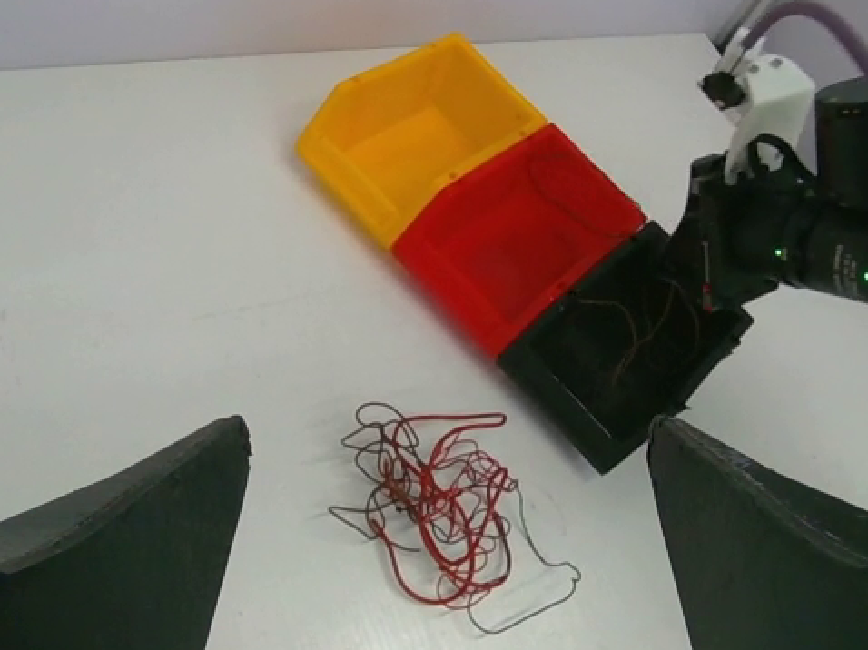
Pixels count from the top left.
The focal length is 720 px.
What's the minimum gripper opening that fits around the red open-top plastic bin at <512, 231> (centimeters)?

Something like 12.3 cm.

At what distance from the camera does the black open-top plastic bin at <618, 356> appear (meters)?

It's 0.615 m away.

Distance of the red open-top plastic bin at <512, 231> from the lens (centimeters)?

64.2 cm or so.

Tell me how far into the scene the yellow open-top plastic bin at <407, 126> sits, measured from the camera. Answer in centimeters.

Approximately 66.1 cm.

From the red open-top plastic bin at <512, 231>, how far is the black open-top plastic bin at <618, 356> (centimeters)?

Around 14.6 cm.

